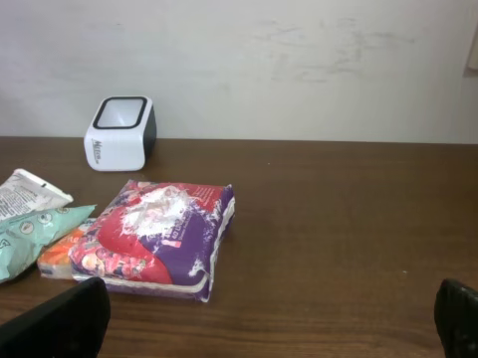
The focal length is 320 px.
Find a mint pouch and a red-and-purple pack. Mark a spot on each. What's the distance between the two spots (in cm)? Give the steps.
Mint pouch: pixel (6, 249), depth ≈ 28.9 cm
Red-and-purple pack: pixel (147, 245), depth ≈ 27.6 cm
Difference in the image plane ≈ 13.3 cm
Depth difference = 28.9 - 27.6 = 1.3 cm
Straight-line distance = √(difference in the image plane² + depth difference²) = √(13.3² + 1.3²) = 13.4 cm
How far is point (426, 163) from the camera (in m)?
0.55
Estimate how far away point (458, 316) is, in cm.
8.3
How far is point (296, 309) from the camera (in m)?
0.29
